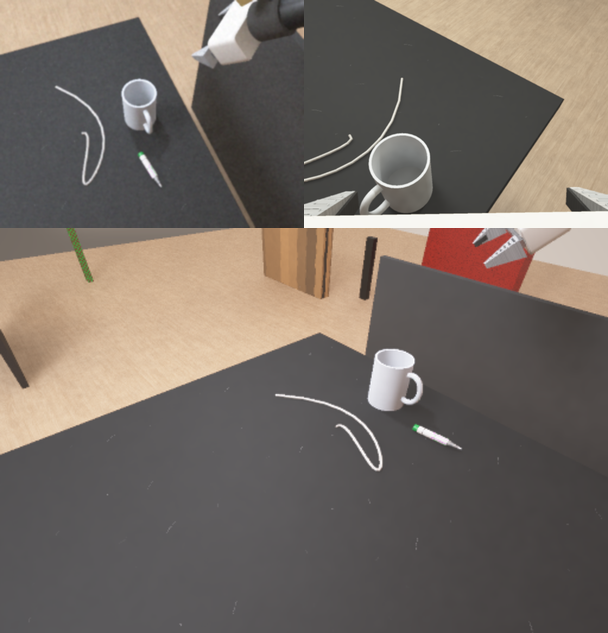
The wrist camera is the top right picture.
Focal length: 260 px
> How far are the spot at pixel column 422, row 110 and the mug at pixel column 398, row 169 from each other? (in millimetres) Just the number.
126
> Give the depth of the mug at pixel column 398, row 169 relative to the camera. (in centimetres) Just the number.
42.1
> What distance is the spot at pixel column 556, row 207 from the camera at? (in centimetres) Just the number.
103.8
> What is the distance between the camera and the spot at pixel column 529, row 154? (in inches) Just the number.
46.2
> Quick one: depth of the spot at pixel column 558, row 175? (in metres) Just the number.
1.121
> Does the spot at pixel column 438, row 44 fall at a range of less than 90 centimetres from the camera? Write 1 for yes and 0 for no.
1
